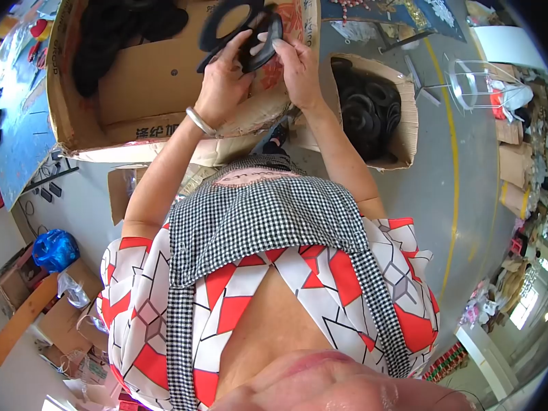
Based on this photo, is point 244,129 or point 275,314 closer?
point 275,314

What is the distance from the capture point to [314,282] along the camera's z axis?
0.18 metres

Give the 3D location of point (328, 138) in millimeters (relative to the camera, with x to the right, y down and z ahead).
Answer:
(83, -101, 300)

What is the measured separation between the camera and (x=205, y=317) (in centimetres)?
15.1

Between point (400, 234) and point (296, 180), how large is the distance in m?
0.16

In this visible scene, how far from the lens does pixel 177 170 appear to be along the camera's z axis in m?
0.28

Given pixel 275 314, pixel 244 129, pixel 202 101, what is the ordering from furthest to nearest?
pixel 244 129 > pixel 202 101 > pixel 275 314

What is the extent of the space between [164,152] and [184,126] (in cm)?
4.9

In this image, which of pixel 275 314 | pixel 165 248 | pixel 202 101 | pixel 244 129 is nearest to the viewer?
pixel 275 314

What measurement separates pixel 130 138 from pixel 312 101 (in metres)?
0.49

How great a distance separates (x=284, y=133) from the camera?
47.46 inches

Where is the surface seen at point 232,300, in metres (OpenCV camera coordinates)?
(-0.034, 0.079, 0.160)

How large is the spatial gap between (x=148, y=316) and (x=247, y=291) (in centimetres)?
9.4

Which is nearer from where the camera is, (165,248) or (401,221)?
(165,248)

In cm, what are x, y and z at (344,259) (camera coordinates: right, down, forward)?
(6.7, 4.9, 18.5)

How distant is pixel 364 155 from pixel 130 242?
2.657ft

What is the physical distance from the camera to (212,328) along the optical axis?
0.14 m

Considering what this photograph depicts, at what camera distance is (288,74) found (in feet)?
0.77

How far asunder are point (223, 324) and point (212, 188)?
15.3 centimetres

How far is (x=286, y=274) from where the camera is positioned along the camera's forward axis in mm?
183

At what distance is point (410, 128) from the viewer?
0.68 m

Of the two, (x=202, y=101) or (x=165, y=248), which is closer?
(x=165, y=248)

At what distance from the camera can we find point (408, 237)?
0.24 metres
